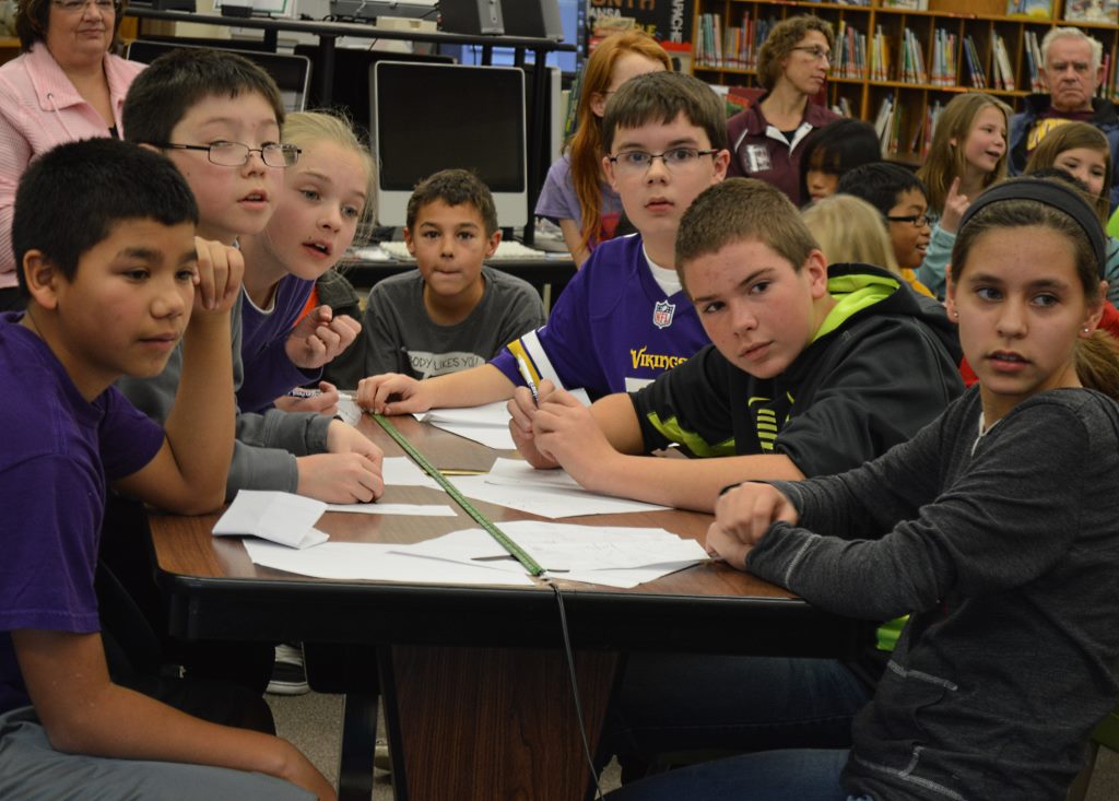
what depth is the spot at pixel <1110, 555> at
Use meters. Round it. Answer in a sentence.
The spot at pixel <1110, 555> lies at roughly 2.56 meters from the camera.
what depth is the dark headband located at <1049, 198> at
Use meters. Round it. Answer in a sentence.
The dark headband located at <1049, 198> lies at roughly 2.62 meters from the camera.
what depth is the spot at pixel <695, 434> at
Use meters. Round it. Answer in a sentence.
The spot at pixel <695, 434> lies at roughly 3.16 meters from the camera.
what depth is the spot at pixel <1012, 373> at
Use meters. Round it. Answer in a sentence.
The spot at pixel <1012, 373> lies at roughly 2.60 meters from the camera.
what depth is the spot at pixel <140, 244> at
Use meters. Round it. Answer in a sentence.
The spot at pixel <140, 244> lies at roughly 2.64 meters from the camera.
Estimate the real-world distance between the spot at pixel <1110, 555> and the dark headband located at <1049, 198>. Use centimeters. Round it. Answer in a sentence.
Between the spot at pixel <1110, 555> and the dark headband located at <1049, 198>, the distance is 44 centimeters.
